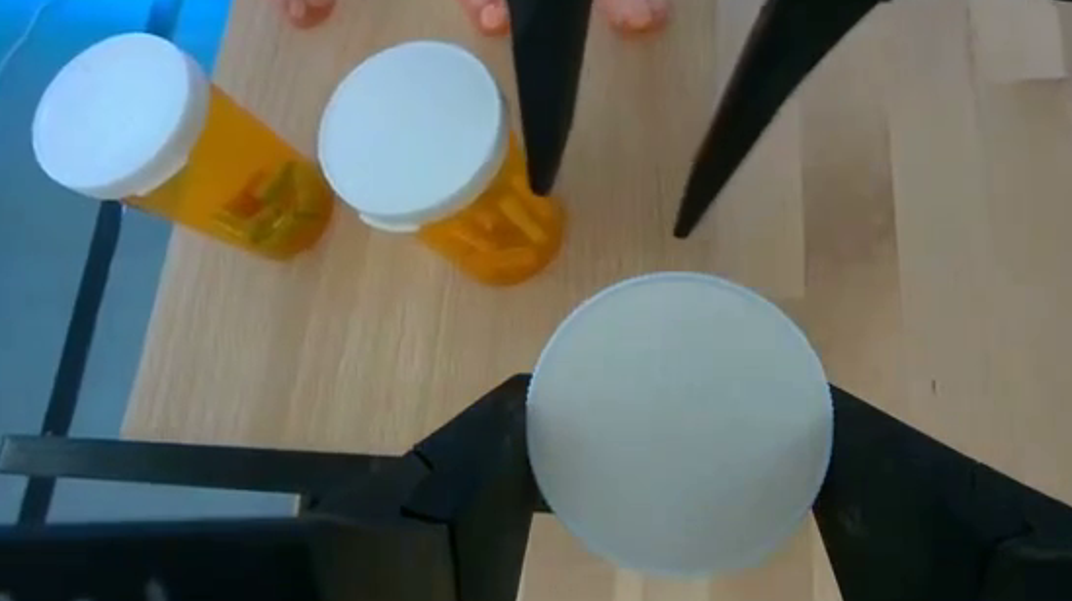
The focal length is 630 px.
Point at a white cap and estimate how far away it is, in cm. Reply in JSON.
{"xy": [122, 108], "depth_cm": 16.8}
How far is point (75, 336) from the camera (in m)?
1.377
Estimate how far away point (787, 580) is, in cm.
29.7
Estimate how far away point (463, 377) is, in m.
0.201
